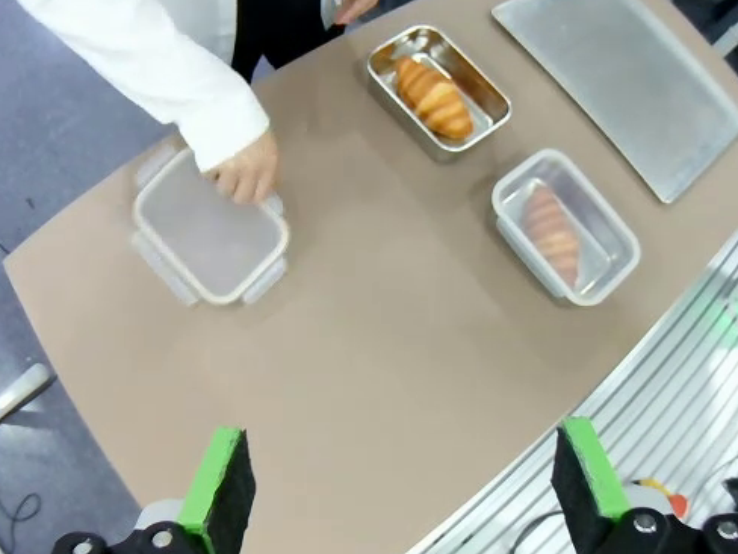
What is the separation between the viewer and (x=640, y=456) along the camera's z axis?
0.68 metres

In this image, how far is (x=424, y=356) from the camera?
649mm

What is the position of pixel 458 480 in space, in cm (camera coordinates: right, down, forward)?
(10.3, 23.6, 60.0)

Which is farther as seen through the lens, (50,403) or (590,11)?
(50,403)

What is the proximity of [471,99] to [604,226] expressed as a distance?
9.95 inches

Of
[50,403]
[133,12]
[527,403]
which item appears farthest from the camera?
[50,403]

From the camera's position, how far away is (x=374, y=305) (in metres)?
0.66

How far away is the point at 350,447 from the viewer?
0.59 meters

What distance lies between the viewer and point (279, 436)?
577 mm

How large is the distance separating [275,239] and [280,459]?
25.3cm

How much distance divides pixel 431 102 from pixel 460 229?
166mm

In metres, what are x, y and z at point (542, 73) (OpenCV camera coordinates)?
(0.263, -0.314, 0.776)

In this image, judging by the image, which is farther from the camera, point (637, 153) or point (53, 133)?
point (53, 133)

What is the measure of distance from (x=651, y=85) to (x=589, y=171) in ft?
0.77

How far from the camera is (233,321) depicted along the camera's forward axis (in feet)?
1.99

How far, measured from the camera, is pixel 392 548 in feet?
1.82

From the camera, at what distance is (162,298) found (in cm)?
59.5

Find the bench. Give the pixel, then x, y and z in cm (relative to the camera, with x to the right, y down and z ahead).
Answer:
(374,353), at (0.6, 8.9, 63.7)
